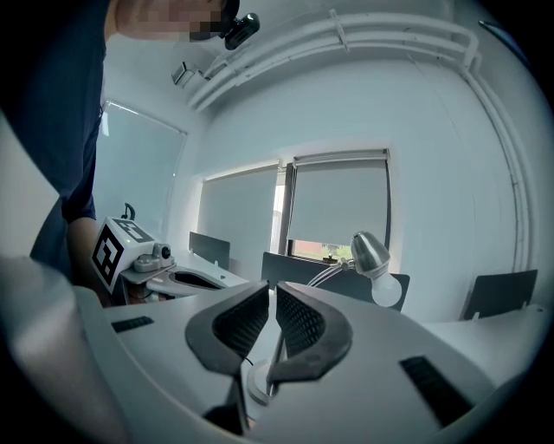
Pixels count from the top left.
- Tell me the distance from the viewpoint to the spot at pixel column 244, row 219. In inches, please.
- 48.5 inches
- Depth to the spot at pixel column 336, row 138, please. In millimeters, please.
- 741 millimeters
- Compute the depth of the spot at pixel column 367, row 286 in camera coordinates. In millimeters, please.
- 496 millimeters
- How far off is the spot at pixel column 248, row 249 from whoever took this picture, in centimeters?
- 117.6 centimeters
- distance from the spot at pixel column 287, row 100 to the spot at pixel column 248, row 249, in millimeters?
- 1454 millimeters
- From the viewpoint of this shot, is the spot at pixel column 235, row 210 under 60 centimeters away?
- No
